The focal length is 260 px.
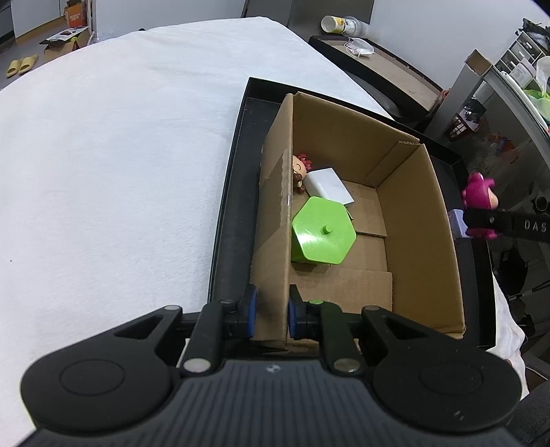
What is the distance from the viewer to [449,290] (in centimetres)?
17.9

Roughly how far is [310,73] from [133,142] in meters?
0.35

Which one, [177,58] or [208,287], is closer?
[208,287]

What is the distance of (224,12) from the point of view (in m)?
1.18

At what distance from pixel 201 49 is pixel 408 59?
795mm

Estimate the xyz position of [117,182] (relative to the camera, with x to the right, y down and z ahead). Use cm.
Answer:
(-16.6, -5.0, 23.5)

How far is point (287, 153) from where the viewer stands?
0.17 m

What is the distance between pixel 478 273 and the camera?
32.7cm

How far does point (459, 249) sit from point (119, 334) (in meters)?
0.45

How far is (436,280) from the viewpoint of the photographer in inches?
7.76

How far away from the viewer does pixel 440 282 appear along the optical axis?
19.0cm

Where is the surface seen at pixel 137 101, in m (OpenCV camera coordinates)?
(-0.190, -0.180, 0.292)

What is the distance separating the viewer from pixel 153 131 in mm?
276

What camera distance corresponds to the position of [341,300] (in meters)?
0.23

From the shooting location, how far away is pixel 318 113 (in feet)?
0.73

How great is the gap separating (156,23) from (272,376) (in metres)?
1.70

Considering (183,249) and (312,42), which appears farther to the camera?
(312,42)

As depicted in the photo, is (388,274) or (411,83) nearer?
(388,274)

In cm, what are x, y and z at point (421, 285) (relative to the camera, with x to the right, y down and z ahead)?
(14.4, 5.5, 21.3)

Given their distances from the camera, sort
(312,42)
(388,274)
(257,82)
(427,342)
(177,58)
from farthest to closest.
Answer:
(312,42)
(177,58)
(257,82)
(388,274)
(427,342)

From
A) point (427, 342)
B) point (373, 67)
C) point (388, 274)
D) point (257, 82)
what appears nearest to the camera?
point (427, 342)

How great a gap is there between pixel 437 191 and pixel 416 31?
2.918 ft

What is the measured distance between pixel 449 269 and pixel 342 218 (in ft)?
0.36
